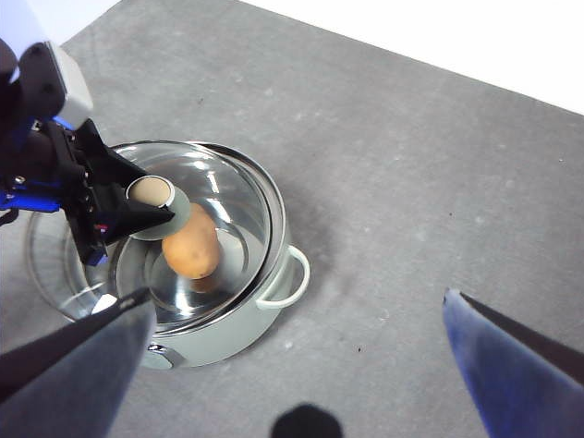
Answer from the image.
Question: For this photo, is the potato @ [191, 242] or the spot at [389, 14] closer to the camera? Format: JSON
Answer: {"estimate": "potato @ [191, 242]"}

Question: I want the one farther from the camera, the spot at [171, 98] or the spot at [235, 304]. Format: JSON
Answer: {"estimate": "spot at [171, 98]"}

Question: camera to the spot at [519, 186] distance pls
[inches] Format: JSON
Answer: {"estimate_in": 24.0}

